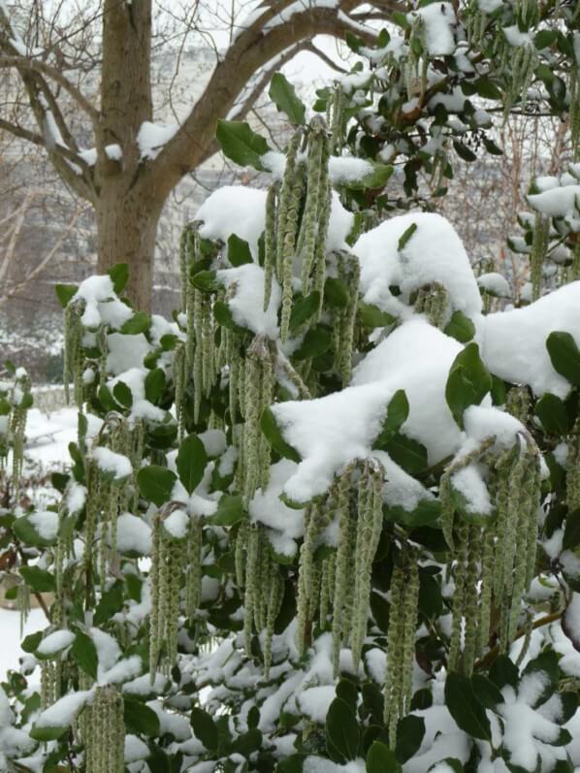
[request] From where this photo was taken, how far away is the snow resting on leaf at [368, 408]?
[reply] 0.889 m.
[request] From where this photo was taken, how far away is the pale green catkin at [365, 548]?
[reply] 0.802 m.
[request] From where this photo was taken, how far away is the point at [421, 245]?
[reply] 1.101 m.
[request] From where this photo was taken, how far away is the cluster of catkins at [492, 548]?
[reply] 0.864 m.
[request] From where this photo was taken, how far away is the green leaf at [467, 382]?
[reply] 0.857 m.
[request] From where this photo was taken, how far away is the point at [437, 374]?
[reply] 0.921 m.
